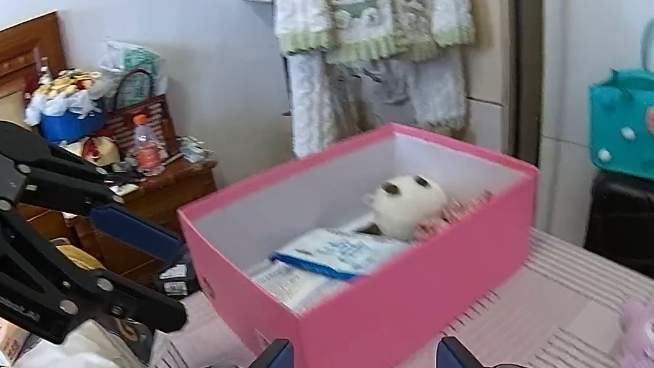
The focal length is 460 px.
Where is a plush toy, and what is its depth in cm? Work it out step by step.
Location: (402, 203)
Edge pixels: (379, 228), (427, 179)
Apparent span = sqrt((427 - 379)^2 + (228 - 179)^2) = 69 px
True span ≈ 7.5 cm
Distance = focal length * true span / apparent span = 460 * 7.5 / 69 = 50.0 cm
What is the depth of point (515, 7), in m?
0.863
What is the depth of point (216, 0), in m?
1.393
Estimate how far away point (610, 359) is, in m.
0.351
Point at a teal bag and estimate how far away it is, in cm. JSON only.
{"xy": [653, 128], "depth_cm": 79.7}
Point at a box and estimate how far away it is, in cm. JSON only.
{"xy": [354, 337], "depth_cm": 31.5}
